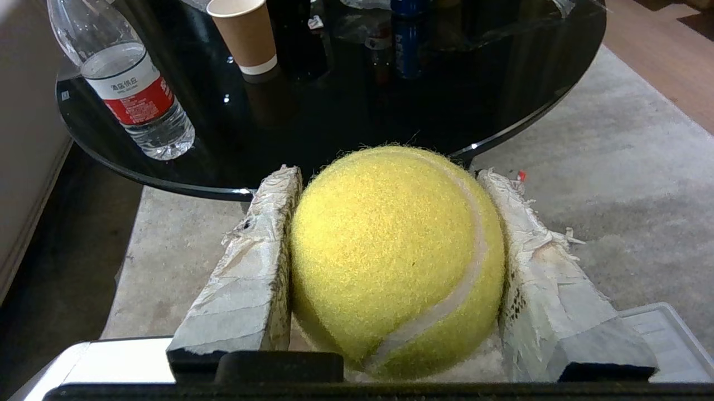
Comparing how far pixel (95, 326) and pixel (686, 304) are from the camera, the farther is pixel (95, 326).
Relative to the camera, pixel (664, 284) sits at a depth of 70.0 centimeters.
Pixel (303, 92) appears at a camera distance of 49.3 centimeters.
